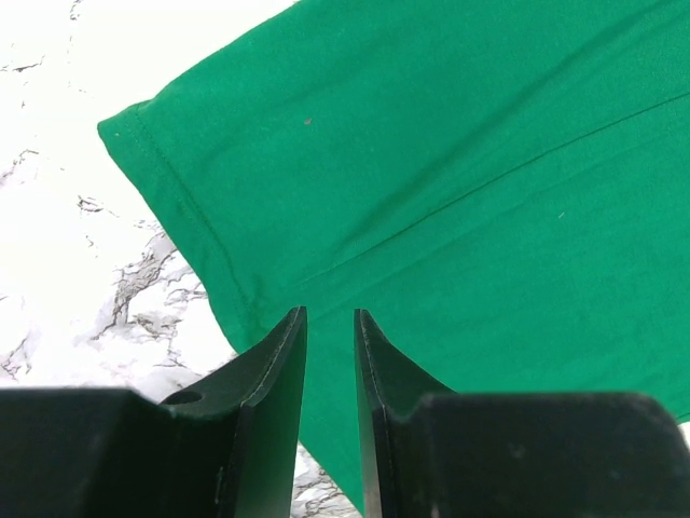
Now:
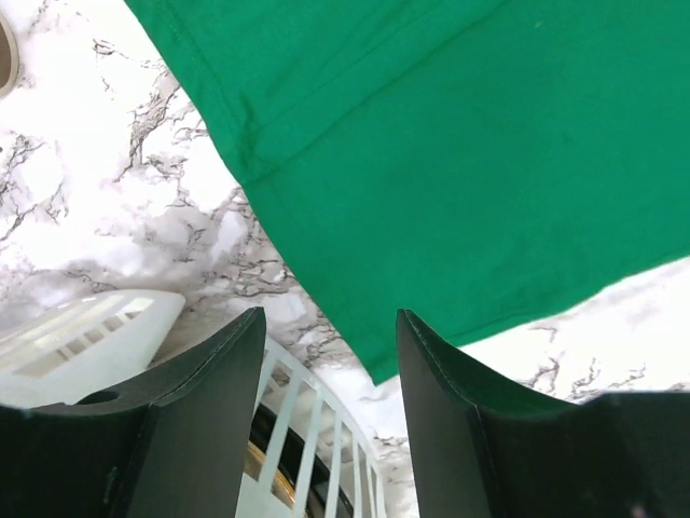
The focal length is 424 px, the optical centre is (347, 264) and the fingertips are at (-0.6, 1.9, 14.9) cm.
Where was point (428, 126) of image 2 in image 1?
[450, 303]
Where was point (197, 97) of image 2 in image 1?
[200, 267]
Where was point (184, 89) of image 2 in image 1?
[184, 255]
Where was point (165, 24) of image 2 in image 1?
[169, 195]
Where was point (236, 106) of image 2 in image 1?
[245, 283]
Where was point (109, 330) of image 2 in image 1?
out of view
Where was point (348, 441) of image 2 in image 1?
out of view
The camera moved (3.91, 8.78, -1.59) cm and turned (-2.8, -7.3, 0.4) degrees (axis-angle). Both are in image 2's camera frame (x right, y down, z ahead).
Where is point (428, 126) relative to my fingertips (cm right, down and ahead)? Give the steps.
Same point in image 1: (450, 303)
Lens distortion: small
Corrected for the turn = (450, 303) rotated by (2.8, 7.3, -0.4) degrees = (509, 282)
Parallax in y = 282 - 126 = 156 px
Pixels from centre = 282 - 264 = 18 px
Depth = (focal length * move down - pixels from centre * move ahead) / parallax = (424 * 8.78 - 18 * (-1.59)) / 156 = (3722.72 - (-28.62)) / 156 = 3751.34 / 156 = 24.0 cm
Right of the camera = (x - centre x) * depth / focal length = (428 - 347) * 24.0 / 424 = 4.6 cm
Down from the camera = (y - centre y) * depth / focal length = (126 - 264) * 24.0 / 424 = -7.8 cm
Offset = (right, down, depth) - fingertips = (4.6, -7.8, 24.0) - (-0.6, 1.9, 14.9) = (5.2, -9.7, 9.1) cm
If I closed now, would that point be between the fingertips? no
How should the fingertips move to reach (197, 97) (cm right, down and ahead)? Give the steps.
Same point in image 1: (200, 267)
Lens distortion: small
Corrected for the turn = (200, 267) rotated by (2.8, 7.3, -0.4) degrees = (258, 247)
Parallax in y = 247 - 97 = 150 px
Pixels from centre = 247 - 264 = -17 px
Depth = (focal length * move down - pixels from centre * move ahead) / parallax = (424 * 8.78 - (-17) * (-1.59)) / 150 = (3722.72 - 27.03) / 150 = 3695.69 / 150 = 24.6 cm
Right of the camera = (x - centre x) * depth / focal length = (197 - 347) * 24.6 / 424 = -8.7 cm
Down from the camera = (y - centre y) * depth / focal length = (97 - 264) * 24.6 / 424 = -9.7 cm
Offset = (right, down, depth) - fingertips = (-8.7, -9.7, 24.6) - (-0.6, 1.9, 14.9) = (-8.1, -11.6, 9.7) cm
If I closed now, would that point be between the fingertips? no
